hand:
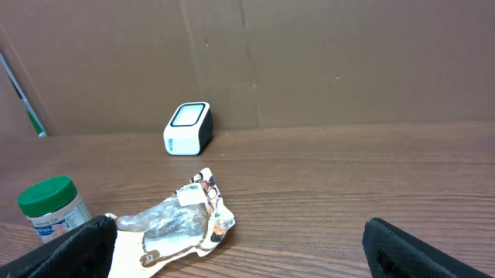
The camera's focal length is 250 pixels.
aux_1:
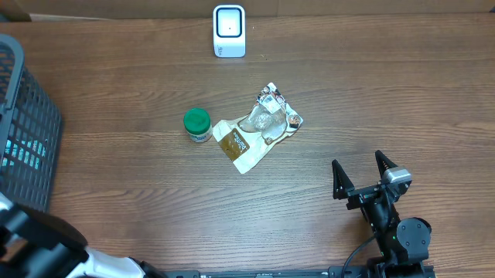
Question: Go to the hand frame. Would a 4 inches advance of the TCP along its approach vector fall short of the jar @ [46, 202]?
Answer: yes

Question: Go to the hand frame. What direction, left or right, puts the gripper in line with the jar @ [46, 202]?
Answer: left

